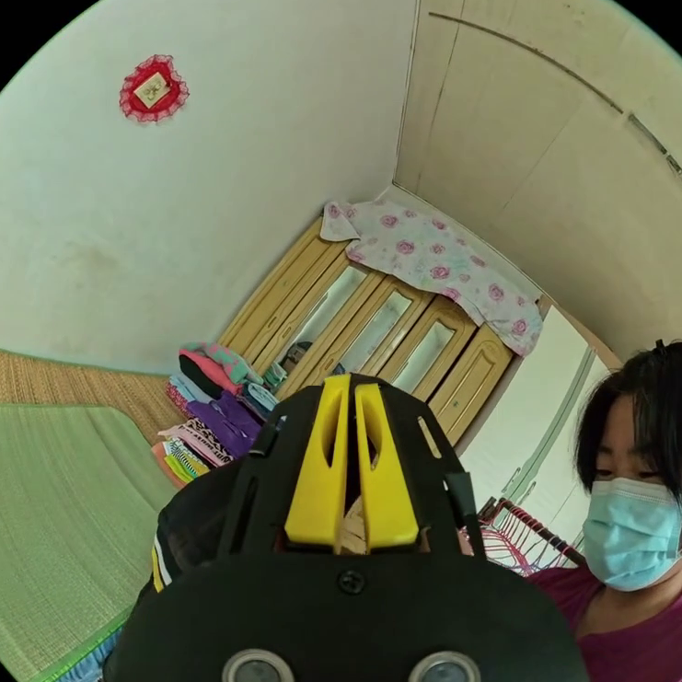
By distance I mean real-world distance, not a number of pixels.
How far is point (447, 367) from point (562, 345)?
162.2 cm

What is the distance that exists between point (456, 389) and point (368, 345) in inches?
39.75

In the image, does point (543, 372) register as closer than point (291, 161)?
No

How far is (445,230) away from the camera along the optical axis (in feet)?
8.737

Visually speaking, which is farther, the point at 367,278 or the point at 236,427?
the point at 367,278

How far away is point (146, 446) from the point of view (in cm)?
121.9

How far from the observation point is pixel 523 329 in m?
2.464

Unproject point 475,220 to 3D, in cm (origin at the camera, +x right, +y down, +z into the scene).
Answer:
(187.2, -179.1, 325.5)

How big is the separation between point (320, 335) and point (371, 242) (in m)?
1.100

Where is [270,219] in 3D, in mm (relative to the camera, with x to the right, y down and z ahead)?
(-630, -1103, 2186)

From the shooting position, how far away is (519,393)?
2.375m

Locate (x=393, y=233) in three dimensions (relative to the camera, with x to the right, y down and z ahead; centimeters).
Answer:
(53.9, -115.1, 262.5)

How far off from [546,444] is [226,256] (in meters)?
3.833

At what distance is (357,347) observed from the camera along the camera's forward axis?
8.735 feet

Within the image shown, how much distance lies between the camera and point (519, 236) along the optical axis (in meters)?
2.912

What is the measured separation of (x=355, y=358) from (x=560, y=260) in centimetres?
305.4

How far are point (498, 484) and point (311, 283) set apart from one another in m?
2.977

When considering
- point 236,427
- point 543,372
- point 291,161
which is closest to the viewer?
point 236,427

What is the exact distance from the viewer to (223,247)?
6.286 ft

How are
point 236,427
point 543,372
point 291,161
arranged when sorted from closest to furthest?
1. point 236,427
2. point 291,161
3. point 543,372

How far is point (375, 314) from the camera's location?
8.714 feet

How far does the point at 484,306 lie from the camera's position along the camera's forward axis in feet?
7.908

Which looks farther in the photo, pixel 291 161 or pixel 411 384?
pixel 411 384
